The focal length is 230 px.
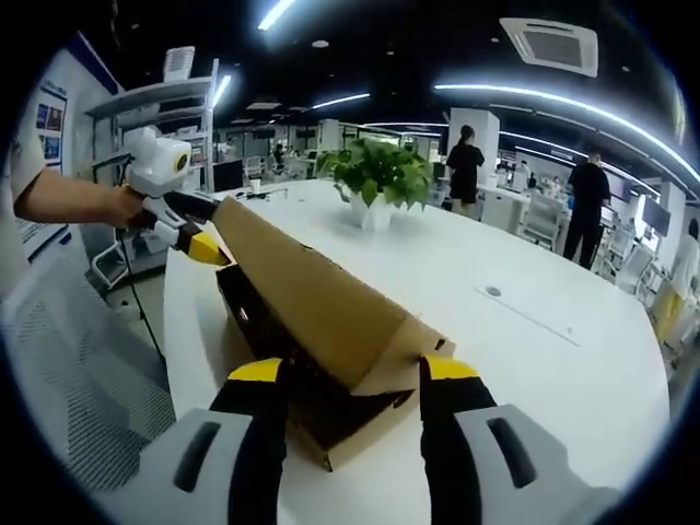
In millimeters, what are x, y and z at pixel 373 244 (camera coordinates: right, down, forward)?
(64, -41, 646)

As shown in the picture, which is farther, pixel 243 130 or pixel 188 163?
pixel 243 130

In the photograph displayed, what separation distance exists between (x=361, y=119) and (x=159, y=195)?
6877 mm

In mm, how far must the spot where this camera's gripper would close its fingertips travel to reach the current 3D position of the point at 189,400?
248

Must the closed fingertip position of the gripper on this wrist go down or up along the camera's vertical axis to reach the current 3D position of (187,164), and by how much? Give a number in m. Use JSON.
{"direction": "up", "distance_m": 0.176}

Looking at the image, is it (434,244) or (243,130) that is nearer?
(434,244)

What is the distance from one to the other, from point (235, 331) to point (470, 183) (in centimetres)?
281.2

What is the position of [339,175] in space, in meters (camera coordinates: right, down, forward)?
(-0.034, -0.254, 0.671)

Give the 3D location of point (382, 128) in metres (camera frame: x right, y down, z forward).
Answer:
(0.919, -3.803, 5.916)

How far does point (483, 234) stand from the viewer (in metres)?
0.810

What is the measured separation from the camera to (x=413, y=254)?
0.600 m

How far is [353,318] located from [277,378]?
4.3 centimetres

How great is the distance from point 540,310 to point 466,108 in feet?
19.132

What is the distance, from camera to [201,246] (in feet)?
0.627

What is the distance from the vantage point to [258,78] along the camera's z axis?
330.9cm

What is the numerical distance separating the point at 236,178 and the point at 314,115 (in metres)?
4.796

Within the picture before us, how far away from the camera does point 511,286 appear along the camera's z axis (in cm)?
46.6

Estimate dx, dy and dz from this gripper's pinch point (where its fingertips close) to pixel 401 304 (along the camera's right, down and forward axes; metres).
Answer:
(0.081, 0.027, 0.278)

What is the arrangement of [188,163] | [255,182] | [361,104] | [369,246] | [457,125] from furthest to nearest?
1. [361,104]
2. [457,125]
3. [255,182]
4. [369,246]
5. [188,163]

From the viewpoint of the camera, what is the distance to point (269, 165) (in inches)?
225.81

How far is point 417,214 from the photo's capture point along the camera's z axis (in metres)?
0.973

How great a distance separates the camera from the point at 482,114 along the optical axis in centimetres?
394.4

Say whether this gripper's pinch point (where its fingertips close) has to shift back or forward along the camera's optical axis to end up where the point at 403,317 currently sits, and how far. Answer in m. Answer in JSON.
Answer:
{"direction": "back", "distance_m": 0.047}

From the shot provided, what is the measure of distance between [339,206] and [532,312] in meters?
0.869

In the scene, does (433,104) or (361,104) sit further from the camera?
(361,104)

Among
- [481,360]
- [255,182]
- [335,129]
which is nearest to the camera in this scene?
[481,360]

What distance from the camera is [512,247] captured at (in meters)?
0.701
